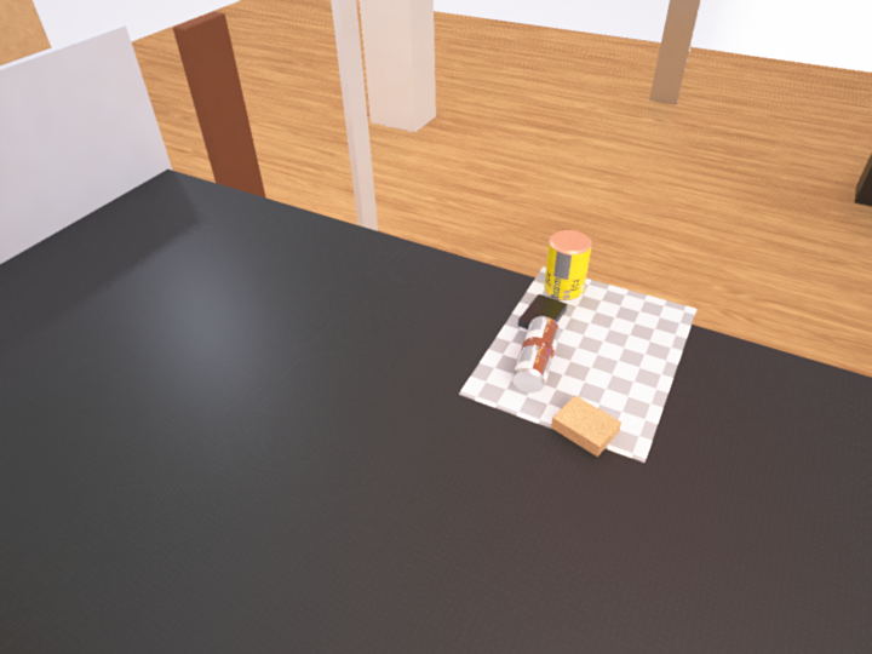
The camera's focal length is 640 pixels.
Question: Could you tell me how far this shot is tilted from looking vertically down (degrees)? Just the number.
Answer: 48

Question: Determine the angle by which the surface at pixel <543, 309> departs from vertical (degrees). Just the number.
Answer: 90

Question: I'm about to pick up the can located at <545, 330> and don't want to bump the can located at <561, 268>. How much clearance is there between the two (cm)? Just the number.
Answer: 11

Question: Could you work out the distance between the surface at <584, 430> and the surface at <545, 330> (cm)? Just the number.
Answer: 19

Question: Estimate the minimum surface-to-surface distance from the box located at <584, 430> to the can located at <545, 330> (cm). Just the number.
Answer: 5

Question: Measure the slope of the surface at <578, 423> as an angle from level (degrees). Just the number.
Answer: 1

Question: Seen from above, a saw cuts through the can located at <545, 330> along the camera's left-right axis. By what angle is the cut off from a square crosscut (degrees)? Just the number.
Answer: 20

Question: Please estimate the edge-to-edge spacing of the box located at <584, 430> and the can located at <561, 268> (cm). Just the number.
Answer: 25

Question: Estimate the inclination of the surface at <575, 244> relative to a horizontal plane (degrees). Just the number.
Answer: 1

